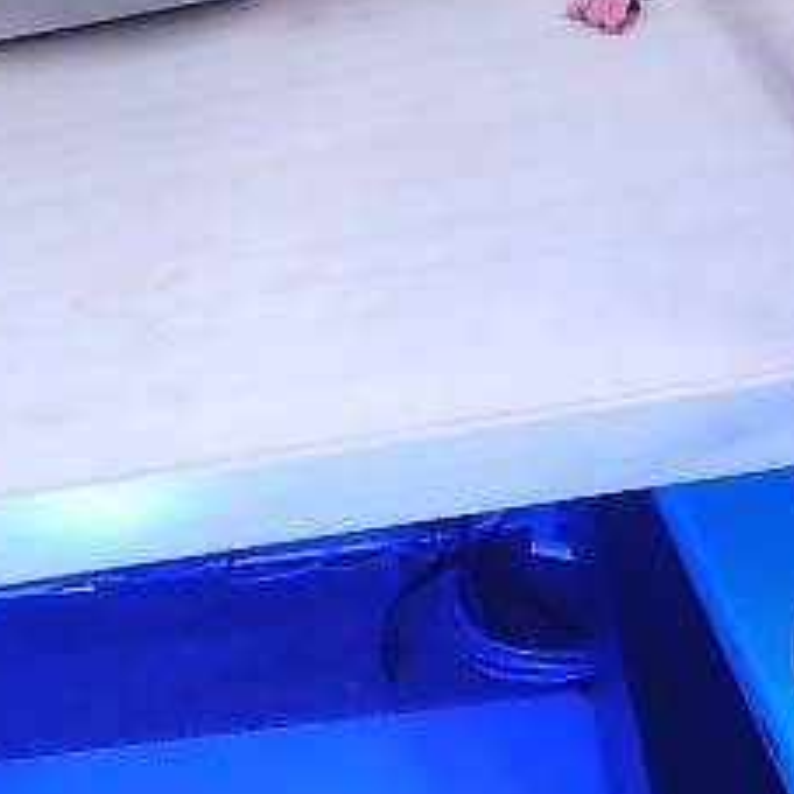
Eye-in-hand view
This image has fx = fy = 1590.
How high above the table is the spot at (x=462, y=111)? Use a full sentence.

The spot at (x=462, y=111) is 0.0 cm above the table.

